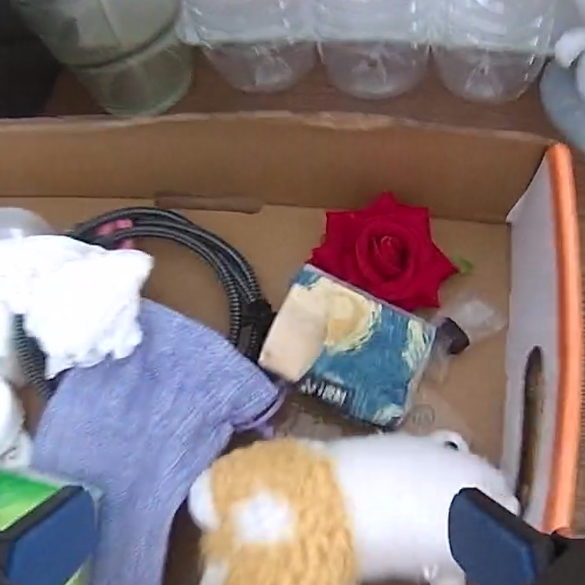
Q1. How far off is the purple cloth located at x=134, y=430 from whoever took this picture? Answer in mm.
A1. About 269 millimeters

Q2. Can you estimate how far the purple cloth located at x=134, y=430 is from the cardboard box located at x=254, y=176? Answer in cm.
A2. About 13.1 centimeters

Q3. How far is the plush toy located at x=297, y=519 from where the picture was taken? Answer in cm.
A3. About 21.7 centimeters

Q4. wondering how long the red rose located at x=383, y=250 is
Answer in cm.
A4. About 6.2 centimeters

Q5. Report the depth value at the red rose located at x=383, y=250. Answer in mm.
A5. About 269 millimeters

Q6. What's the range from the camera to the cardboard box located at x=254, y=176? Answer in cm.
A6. About 30.0 centimeters

